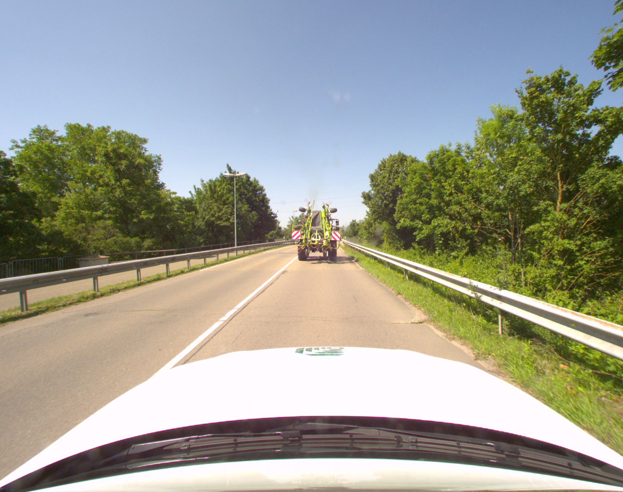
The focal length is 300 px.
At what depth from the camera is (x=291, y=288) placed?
8858 mm

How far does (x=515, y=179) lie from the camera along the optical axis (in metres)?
9.94

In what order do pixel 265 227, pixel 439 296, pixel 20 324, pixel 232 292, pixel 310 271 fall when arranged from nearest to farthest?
pixel 20 324, pixel 439 296, pixel 232 292, pixel 310 271, pixel 265 227

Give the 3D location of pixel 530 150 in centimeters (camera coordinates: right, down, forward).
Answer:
(824, -355, 1104)

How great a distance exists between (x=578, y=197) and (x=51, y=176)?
4598 cm

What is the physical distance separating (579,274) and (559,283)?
2.05 feet

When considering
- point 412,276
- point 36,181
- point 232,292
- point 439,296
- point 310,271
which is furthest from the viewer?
point 36,181

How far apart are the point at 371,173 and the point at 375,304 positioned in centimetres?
2189

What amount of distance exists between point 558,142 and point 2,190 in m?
23.0

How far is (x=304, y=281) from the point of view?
33.0ft

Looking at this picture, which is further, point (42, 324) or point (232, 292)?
point (232, 292)

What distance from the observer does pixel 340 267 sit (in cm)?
1429

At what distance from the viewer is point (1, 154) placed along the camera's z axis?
1574 centimetres

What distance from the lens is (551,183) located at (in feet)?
31.8

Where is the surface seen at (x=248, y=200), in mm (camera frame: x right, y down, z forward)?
(-9318, -6718, 44680)

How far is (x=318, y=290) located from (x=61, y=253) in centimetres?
1667

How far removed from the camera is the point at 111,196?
21765 millimetres

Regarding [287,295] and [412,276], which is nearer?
[287,295]

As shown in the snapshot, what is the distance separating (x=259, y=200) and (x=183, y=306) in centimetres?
4223

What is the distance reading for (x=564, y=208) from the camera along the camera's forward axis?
9485 millimetres

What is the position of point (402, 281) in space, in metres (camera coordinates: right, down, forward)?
(2.73, 1.06, 9.04)

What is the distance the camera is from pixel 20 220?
16656 millimetres

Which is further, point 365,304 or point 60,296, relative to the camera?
point 60,296
